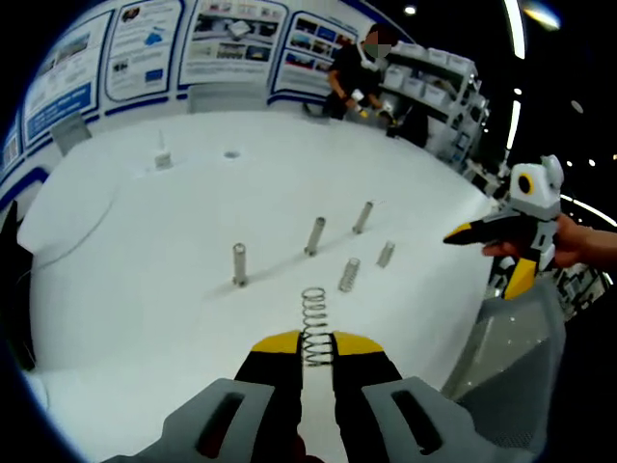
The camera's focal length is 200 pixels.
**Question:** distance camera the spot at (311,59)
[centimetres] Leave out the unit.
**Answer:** 170.4

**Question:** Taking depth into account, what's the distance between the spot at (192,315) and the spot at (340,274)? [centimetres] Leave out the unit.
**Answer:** 18.7

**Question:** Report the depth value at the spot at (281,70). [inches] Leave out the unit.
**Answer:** 65.4

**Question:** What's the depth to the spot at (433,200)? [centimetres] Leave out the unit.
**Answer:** 58.1

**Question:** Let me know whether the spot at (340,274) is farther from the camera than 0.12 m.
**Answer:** Yes.

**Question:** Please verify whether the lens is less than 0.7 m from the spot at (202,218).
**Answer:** Yes.

